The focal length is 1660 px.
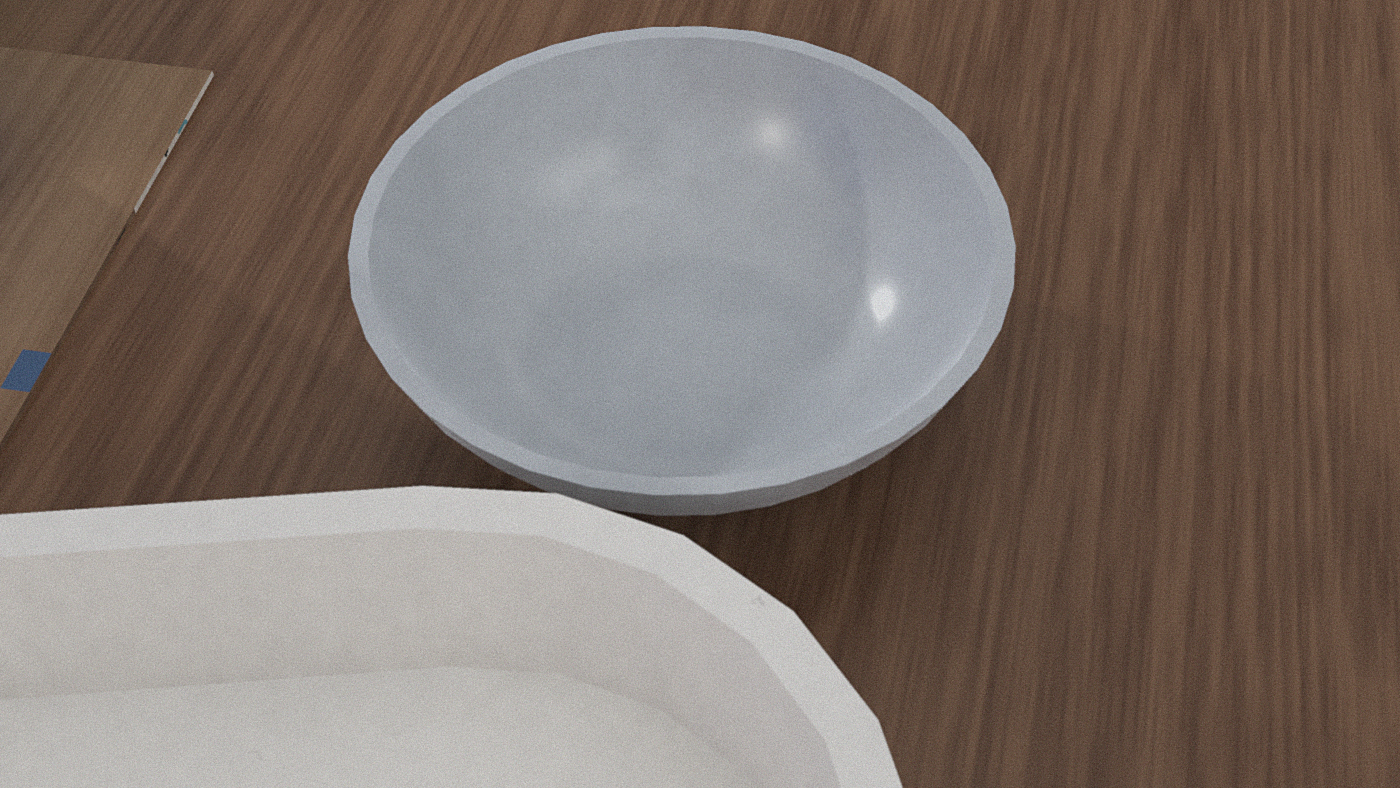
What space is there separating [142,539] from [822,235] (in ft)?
0.42

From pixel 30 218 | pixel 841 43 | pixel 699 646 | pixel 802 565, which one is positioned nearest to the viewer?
pixel 699 646

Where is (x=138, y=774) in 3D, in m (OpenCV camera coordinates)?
(-0.076, 0.051, 0.224)

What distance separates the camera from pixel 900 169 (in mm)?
278

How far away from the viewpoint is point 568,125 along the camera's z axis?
288mm

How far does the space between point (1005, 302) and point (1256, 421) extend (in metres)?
0.06

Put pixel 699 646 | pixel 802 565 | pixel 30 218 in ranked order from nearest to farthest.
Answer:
pixel 699 646
pixel 802 565
pixel 30 218

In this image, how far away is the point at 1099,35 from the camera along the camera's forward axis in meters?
0.34

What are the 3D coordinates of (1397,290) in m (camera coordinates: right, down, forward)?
(0.122, -0.018, 0.289)

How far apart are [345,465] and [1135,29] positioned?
183 mm

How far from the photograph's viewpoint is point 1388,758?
0.757 ft

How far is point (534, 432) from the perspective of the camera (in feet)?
0.85

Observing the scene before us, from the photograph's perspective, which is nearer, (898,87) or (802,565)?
(802,565)

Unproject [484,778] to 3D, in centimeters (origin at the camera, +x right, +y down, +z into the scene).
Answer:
(-2.9, 5.2, 22.4)

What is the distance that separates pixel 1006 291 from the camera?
0.25 m

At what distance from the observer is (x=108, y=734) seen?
0.23 meters

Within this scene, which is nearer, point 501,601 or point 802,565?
point 501,601

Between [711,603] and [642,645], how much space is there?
21mm

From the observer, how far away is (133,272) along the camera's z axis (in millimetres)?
292

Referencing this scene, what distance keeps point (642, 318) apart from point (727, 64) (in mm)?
47

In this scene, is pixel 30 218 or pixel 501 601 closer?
pixel 501 601

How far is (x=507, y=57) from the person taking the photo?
33.1 cm

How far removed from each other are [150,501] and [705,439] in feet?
0.29
